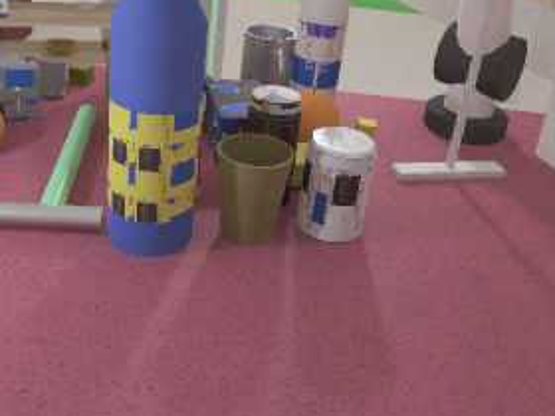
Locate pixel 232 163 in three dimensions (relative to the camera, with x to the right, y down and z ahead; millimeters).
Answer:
(-44, -44, 675)

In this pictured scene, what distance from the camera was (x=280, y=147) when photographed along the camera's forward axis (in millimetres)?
730

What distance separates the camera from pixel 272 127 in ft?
2.42

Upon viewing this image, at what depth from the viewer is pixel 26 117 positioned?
3.043 ft

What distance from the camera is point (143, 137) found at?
627mm

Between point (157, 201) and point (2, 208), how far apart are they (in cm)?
16.4

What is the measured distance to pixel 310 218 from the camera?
29.44 inches

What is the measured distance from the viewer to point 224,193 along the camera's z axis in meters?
0.70

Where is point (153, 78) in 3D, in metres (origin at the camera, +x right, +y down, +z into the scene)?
(-0.109, -0.114, 0.598)

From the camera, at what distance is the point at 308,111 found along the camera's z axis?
0.91 meters

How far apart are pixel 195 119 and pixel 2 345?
0.25 meters

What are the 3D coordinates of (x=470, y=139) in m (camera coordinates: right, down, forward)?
(0.290, -0.103, 1.031)

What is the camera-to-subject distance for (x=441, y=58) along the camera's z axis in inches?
40.10

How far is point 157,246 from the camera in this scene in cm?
69.0

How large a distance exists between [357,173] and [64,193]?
1.031 feet
